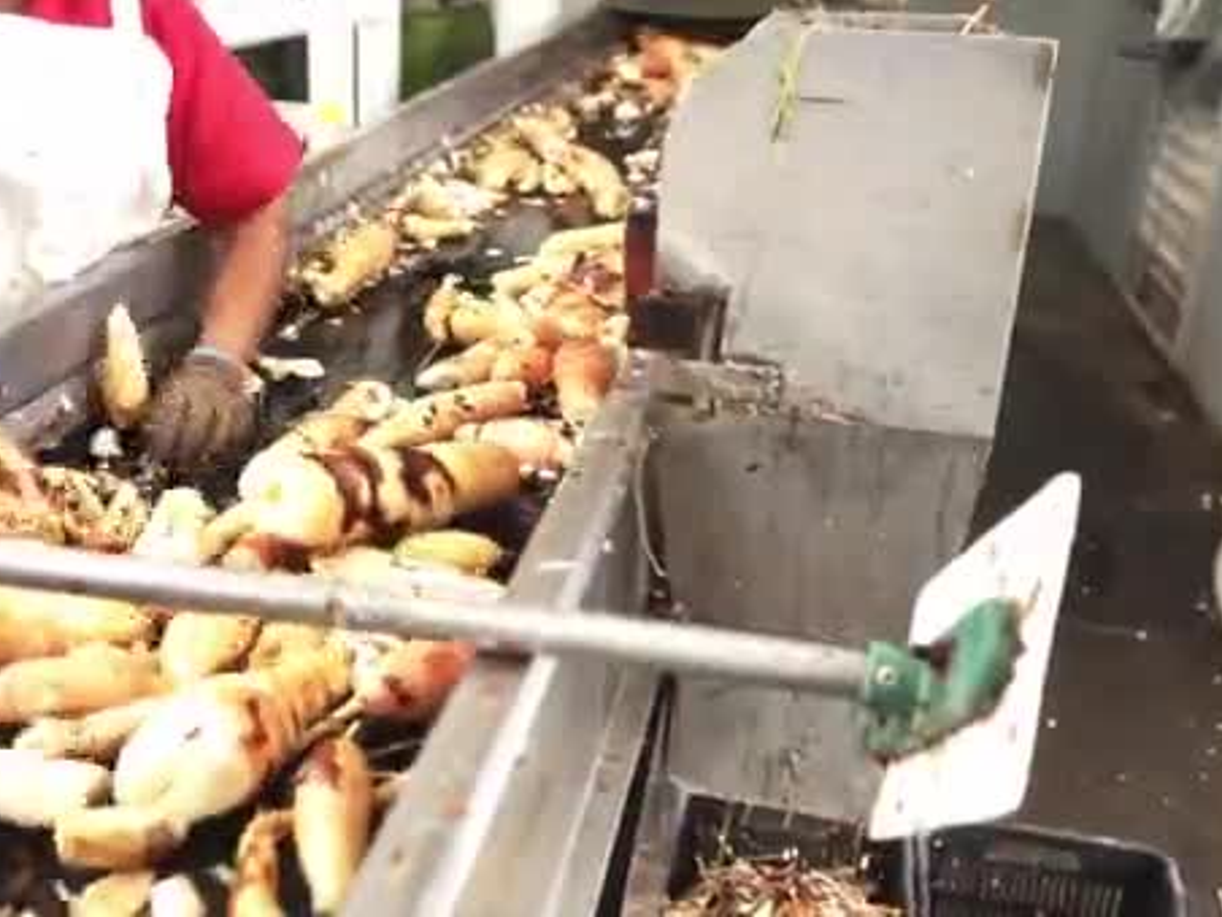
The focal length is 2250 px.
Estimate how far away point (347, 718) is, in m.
1.819
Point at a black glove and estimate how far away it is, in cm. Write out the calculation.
Pixel: (204, 412)
Edges: (163, 463), (239, 363)
Apparent size = √((239 - 163)² + (463 - 363)²) = 126 px
True size ≈ 12.8 cm
Distance = focal length × true size / apparent size = 2250 × 12.8 / 126 = 228.6 cm
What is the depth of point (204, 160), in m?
2.758
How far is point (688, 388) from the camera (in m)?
2.018
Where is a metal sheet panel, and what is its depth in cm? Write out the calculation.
Pixel: (866, 209)
Edges: (785, 14), (942, 431)
Apparent size = √((942 - 785)² + (431 - 14)²) = 446 px
True size ≈ 39.2 cm
Distance = focal length × true size / apparent size = 2250 × 39.2 / 446 = 197.8 cm
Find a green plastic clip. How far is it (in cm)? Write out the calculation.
Pixel: (939, 680)
Edges: (866, 737), (1020, 620)
Apparent size = √((1020 - 866)² + (737 - 620)²) = 193 px
True size ≈ 12.4 cm
Distance = focal length × true size / apparent size = 2250 × 12.4 / 193 = 144.6 cm
